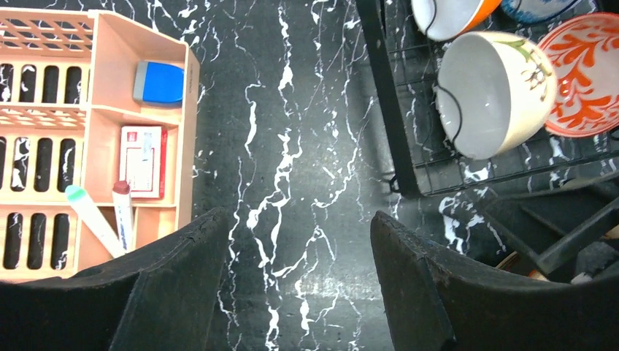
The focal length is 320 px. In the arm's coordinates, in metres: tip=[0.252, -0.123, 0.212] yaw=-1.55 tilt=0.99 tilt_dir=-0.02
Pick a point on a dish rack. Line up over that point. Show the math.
Dish rack: pixel (71, 51)
Spot straight below the gripper: (289, 214)
Gap right in the image ≈ -0.232 m
Gap up in the image ≈ 0.169 m
Image right, in the arm's axes = (cos(yaw), sin(yaw)) = (cos(-1.55), sin(-1.55)) = (0.021, -1.000)
Image up, in the arm's axes = (-sin(yaw), cos(yaw)) = (1.000, 0.021)
Move = gap right × image right + gap up × image up = -0.232 × (0.021, -1.000) + 0.169 × (1.000, 0.021) = (0.164, 0.236) m
New position = tip + move = (0.252, -0.123) + (0.164, 0.236) = (0.416, 0.113) m
Distance to move = √(0.164² + 0.236²) = 0.287 m
Already lined up (within 0.02 m)? 0.287 ≥ 0.02, so no
